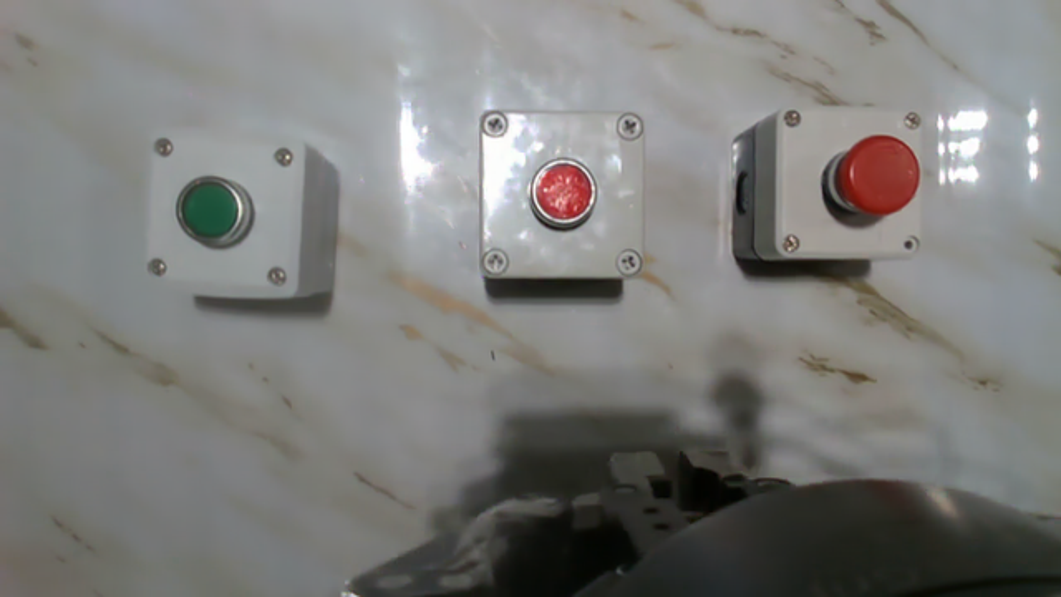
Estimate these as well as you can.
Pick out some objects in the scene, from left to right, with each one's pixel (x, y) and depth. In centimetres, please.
red emergency stop button: [562, 193]; 32.0 cm
red emergency stop button: [881, 174]; 32.8 cm

